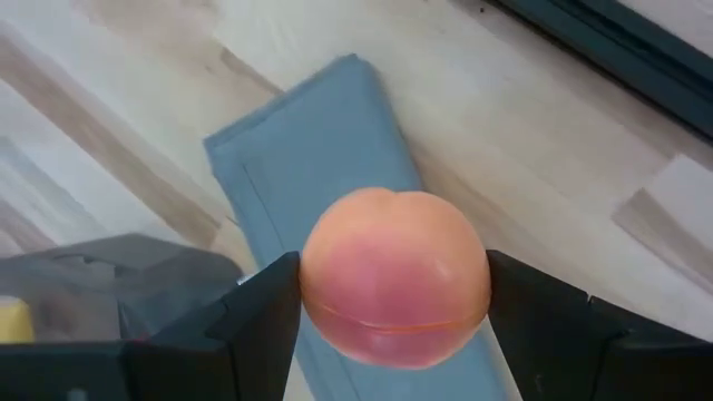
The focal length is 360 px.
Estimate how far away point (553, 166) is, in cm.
17.7
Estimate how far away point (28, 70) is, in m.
0.279
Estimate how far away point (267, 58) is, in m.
0.213
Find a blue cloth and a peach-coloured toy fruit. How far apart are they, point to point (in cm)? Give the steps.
Blue cloth: at (323, 167), depth ~ 20.1 cm
Peach-coloured toy fruit: at (397, 292), depth ~ 8.2 cm
Difference in the image plane ~ 4.8 cm
Depth difference = 20.1 - 8.2 = 11.9 cm
Total distance = sqrt(difference in the image plane**2 + depth difference**2) = sqrt(4.8**2 + 11.9**2) = 12.8 cm
